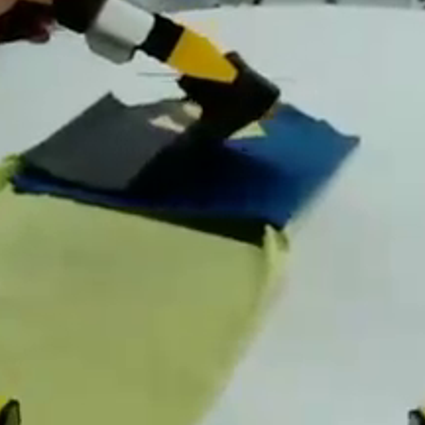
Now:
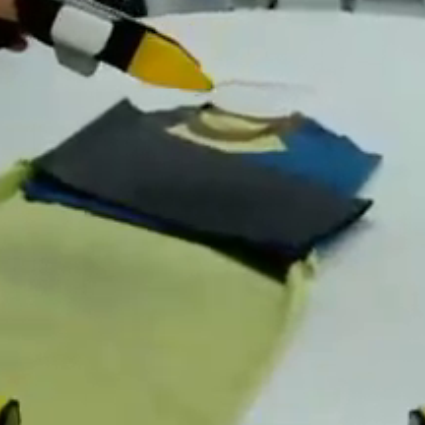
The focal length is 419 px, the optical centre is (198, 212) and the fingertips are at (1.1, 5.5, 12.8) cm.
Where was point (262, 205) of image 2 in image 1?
[241, 188]
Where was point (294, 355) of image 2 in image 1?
[270, 331]
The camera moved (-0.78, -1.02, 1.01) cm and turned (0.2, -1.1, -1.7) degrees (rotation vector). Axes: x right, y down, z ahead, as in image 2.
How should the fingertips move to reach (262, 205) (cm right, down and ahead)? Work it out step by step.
Same point in image 1: (241, 188)
Lens distortion: small
Corrected for the turn = (241, 188) rotated by (-0.2, 1.1, 1.7) degrees = (250, 191)
Disparity in y = 191 - 205 = -14 px
Pixels from centre = 191 - 212 = -21 px
Depth = (focal length · move down - pixels from centre · move ahead) / disparity = (419 · (-1.02) - (-21) · 1.01) / (-14) = (-427.38 - (-21.21)) / (-14) = -406.17 / (-14) = 29.0 cm
Right of the camera = (x - centre x) · depth / focal length = (262 - 198) · 29.0 / 419 = 4.4 cm
Down from the camera = (y - centre y) · depth / focal length = (205 - 212) · 29.0 / 419 = -0.5 cm
From the fingertips = (right, down, depth) - fingertips = (4.4, -0.5, 29.0) - (1.1, 5.5, 12.8) = (3.3, -6.0, 16.2) cm
Would closing now pinch that exact spot? no
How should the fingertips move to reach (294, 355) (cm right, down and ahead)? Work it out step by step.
Same point in image 1: (270, 331)
Lens distortion: too large to triangulate
Depth by eye ≈ 20.0 cm
Right of the camera ≈ 4.8 cm
Down from the camera ≈ 7.2 cm
From the fingertips = (right, down, depth) - fingertips = (4.8, 7.2, 20.0) - (1.1, 5.5, 12.8) = (3.7, 1.7, 7.2) cm
Would closing now pinch that exact spot? no
